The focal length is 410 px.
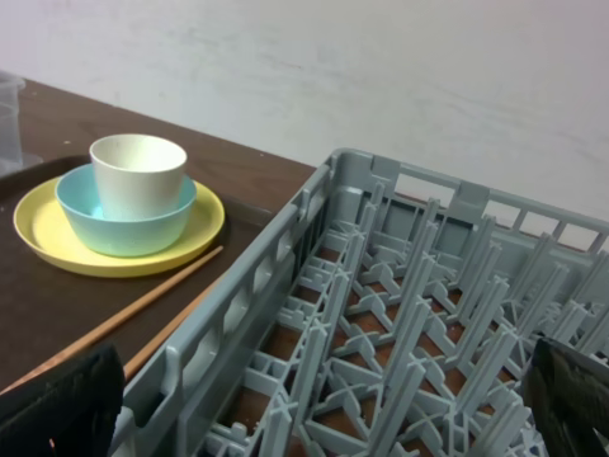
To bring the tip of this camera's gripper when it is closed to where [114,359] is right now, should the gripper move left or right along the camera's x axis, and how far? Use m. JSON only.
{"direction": "left", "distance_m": 0.046}

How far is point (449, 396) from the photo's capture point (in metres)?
0.29

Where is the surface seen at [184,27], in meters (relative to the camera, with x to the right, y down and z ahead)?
(-0.177, -0.298, 0.611)

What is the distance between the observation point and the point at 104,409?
0.09 meters

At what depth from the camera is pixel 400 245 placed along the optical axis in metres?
0.45

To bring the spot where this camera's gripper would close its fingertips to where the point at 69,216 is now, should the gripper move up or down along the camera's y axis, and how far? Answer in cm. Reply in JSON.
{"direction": "up", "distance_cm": 4.4}

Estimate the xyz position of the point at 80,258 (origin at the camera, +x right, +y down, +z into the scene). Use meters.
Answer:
(-0.190, 0.025, 0.355)

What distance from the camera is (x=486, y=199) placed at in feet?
1.35

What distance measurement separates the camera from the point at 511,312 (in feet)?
1.30

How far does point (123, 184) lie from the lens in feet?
1.10

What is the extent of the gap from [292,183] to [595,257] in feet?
1.19

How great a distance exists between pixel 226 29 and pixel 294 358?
0.49 metres

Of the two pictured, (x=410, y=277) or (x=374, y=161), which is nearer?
(x=410, y=277)

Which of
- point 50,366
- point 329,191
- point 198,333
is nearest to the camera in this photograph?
point 198,333

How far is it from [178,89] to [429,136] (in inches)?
15.60

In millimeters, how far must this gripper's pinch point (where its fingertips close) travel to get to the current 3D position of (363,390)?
203

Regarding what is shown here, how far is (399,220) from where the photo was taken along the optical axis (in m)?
0.45

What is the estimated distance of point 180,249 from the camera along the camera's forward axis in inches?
15.02

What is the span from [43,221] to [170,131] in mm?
309

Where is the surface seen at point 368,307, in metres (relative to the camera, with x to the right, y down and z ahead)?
(0.057, 0.070, 0.361)

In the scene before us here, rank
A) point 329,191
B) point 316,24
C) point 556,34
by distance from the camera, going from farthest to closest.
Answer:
point 316,24
point 556,34
point 329,191

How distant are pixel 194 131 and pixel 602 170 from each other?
0.58 m

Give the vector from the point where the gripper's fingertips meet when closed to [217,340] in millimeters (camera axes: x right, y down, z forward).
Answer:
(-50, 27, 131)

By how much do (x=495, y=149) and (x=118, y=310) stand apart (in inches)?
18.92

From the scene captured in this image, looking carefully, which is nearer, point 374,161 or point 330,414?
point 330,414

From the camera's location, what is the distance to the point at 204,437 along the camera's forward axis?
231mm

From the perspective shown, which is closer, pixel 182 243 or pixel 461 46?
pixel 182 243
